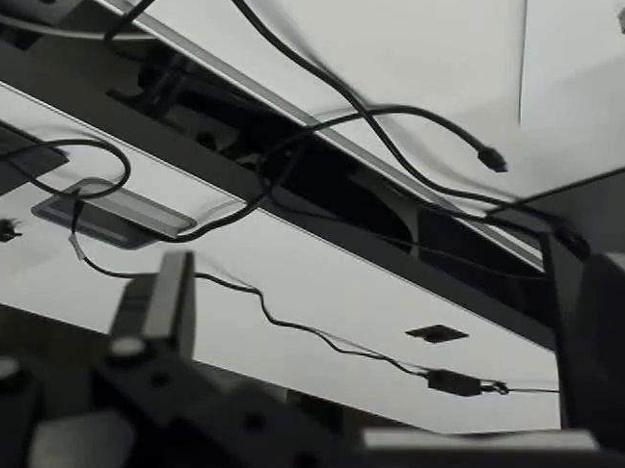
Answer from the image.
> If I drew a straight line from the point at <534, 417> to the point at <78, 406>, how long would it be in cm? Answer in a sentence.
The straight-line distance between the point at <534, 417> and the point at <78, 406> is 176.2 cm.
> As seen in the photo, which lies farther from the camera: the point at <239, 417> or the point at <410, 260>? Answer in a sentence.
Out of the point at <239, 417> and the point at <410, 260>, the one further from the camera is the point at <410, 260>.
> Is the point at <589, 143> less than 40 cm away from where the picture was taken? Return a boolean.
false
> Give the 3D distance separating the point at <246, 257> and the point at <410, 260>. I need it in cm. Answer in a sentence.
The 3D distance between the point at <246, 257> and the point at <410, 260> comes to 22.6 cm.
